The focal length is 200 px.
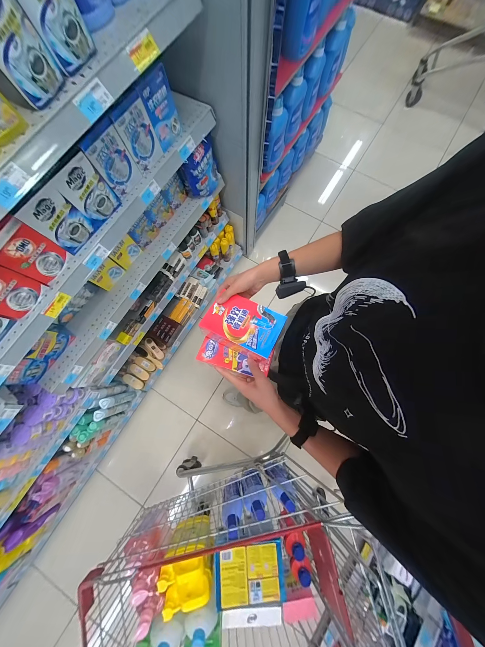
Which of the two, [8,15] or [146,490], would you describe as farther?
[146,490]

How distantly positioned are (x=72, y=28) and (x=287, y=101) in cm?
92.9

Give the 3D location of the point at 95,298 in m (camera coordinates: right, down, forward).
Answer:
(-0.623, -0.108, 0.864)

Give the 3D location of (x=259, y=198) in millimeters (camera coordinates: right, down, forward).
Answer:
(108, -783, 1274)

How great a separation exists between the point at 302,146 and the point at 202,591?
230.4cm

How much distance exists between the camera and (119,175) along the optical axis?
615mm

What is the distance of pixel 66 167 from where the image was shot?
496mm

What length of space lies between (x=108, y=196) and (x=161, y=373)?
41.03 inches

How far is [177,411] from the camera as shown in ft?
4.568

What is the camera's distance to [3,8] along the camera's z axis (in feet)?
1.041

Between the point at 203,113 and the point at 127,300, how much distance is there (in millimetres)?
765

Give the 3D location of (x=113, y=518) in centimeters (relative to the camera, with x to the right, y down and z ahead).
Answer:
(-87.8, 133.5, 139.4)

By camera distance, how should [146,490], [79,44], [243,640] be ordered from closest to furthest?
[79,44] < [243,640] < [146,490]

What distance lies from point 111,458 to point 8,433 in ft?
2.414

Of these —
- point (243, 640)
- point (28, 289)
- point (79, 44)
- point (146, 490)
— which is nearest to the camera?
point (79, 44)

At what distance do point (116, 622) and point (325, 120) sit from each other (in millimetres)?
2846

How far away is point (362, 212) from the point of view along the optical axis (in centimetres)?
39.7

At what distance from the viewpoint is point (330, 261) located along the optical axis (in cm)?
46.3

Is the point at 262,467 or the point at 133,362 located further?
the point at 133,362

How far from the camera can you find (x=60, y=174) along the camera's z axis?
495 mm

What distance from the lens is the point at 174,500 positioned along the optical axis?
868mm

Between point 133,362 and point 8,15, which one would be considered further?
point 133,362

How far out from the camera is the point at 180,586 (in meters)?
0.659
